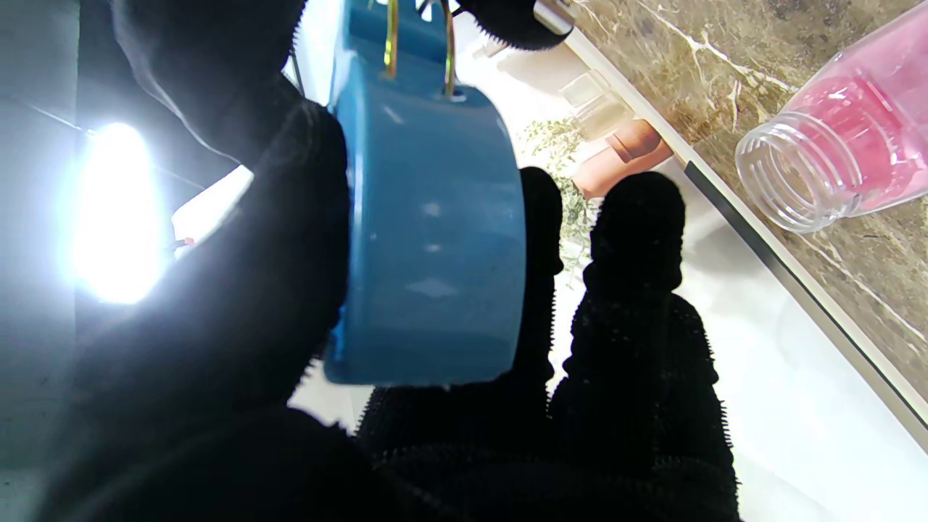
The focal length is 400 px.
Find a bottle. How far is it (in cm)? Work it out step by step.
Position in the image: (841, 152)
Edges: (820, 69), (901, 203)
Size in pixels = sqrt((901 - 820)^2 + (203 - 69)^2) = 157 px
Real size ≈ 5.7 cm
Distance from the camera = focal length * real size / size in pixels = 400 * 5.7 / 157 = 14.5 cm
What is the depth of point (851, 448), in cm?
44.4
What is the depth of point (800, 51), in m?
0.277
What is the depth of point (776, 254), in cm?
48.6
